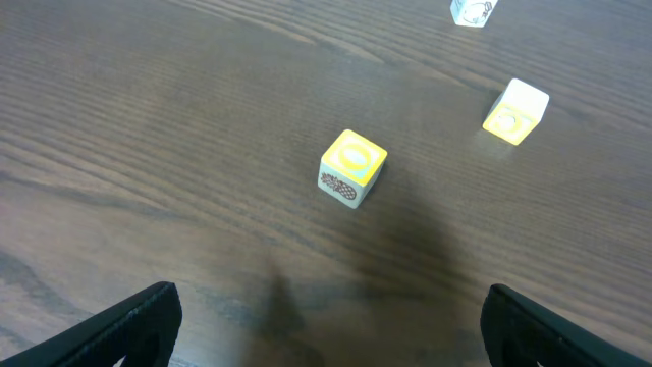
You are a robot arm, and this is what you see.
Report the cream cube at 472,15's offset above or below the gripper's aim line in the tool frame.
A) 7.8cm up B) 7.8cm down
A

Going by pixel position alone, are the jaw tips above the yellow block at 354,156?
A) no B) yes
A

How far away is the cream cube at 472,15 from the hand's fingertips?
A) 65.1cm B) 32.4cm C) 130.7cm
B

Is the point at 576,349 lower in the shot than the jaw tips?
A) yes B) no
A

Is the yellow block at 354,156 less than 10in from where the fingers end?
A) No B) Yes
B

